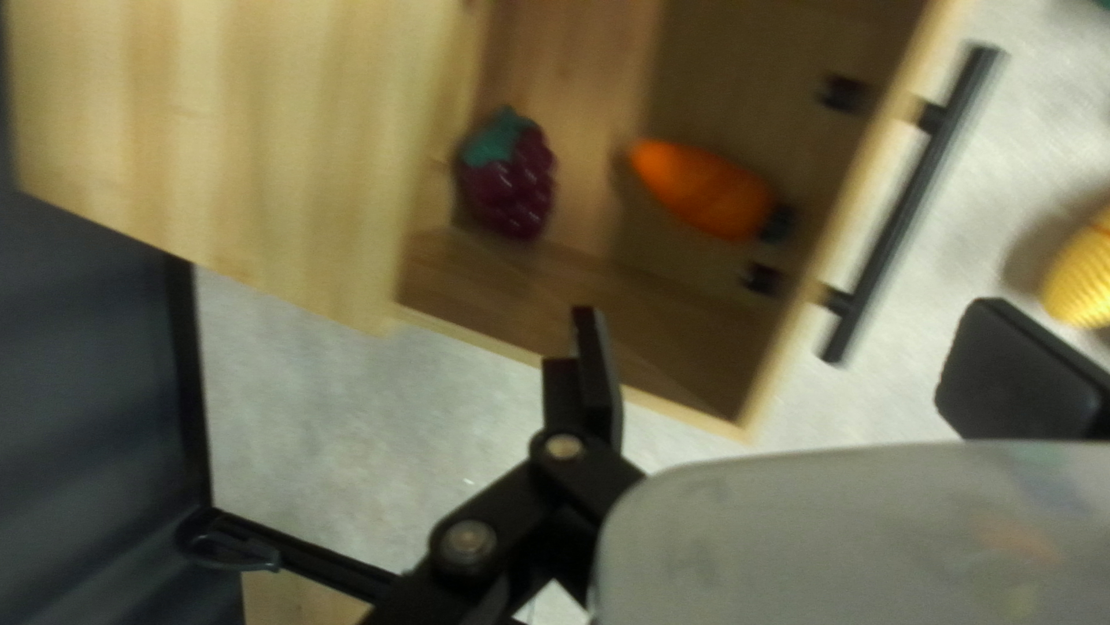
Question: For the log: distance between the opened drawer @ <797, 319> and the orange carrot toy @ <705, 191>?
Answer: 12.4 cm

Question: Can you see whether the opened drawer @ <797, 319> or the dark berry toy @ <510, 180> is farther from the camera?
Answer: the dark berry toy

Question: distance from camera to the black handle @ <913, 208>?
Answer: 23.3 cm

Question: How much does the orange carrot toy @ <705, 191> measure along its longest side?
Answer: 7.5 cm

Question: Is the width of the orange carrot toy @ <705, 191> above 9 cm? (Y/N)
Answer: N

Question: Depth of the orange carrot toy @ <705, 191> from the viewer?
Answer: 30.5 cm

